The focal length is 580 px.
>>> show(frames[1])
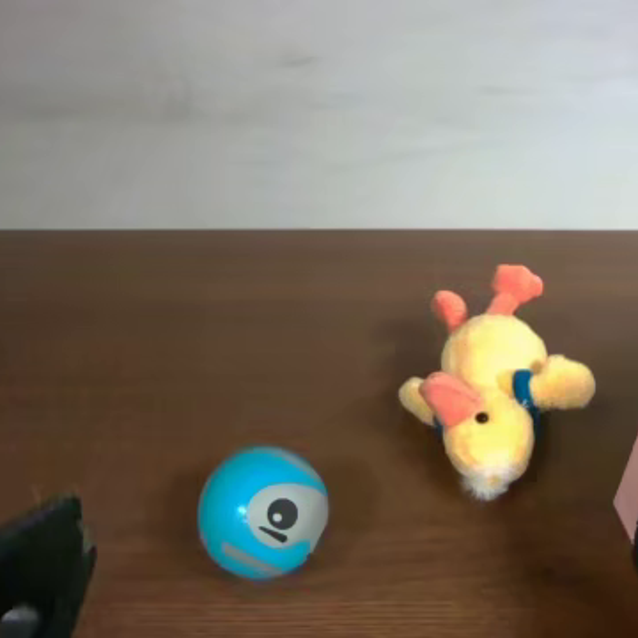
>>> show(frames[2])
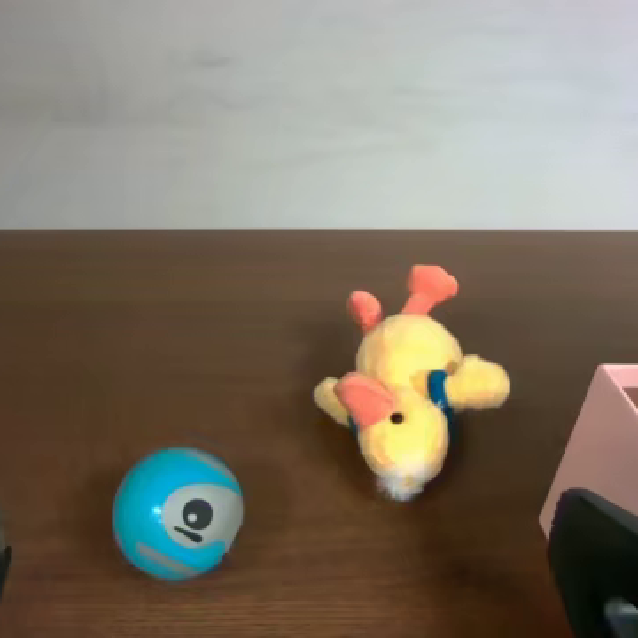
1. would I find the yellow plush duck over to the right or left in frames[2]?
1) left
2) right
2) right
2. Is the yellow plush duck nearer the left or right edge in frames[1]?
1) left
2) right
2) right
